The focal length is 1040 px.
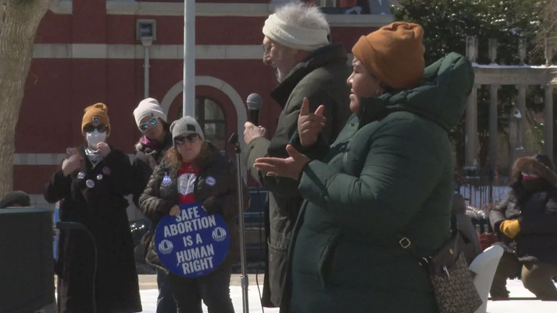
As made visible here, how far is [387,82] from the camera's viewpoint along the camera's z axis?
3.65m

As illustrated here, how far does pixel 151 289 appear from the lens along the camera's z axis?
457 inches

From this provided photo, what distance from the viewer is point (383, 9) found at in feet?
84.3

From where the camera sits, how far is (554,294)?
9.76 m

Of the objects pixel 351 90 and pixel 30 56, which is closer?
pixel 351 90

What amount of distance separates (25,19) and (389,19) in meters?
14.1

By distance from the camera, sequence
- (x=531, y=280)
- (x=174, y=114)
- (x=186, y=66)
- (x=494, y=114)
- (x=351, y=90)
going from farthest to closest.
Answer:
(x=494, y=114), (x=174, y=114), (x=186, y=66), (x=531, y=280), (x=351, y=90)

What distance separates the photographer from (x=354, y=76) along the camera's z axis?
3707 millimetres

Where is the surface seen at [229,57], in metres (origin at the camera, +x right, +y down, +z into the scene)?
(-1.12, -2.29, 23.97)

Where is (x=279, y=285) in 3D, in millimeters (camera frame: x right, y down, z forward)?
(5, 561, 4533)

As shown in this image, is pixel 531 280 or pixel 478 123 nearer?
pixel 531 280

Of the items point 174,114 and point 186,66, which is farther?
point 174,114

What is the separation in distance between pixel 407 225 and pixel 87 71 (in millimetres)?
20817

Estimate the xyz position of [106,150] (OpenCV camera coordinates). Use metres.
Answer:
(-1.19, -0.04, 7.17)

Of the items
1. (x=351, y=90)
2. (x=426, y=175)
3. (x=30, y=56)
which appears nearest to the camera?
(x=426, y=175)

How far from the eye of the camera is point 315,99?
14.5 ft

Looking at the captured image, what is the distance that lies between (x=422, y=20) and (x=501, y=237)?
22.6 meters

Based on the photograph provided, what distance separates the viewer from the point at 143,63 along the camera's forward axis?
2388cm

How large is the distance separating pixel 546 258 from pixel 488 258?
569 centimetres

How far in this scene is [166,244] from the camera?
6.63m

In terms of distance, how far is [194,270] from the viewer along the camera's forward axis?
21.4 feet

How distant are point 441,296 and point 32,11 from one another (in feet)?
29.4

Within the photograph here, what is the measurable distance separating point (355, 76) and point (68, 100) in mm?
20778
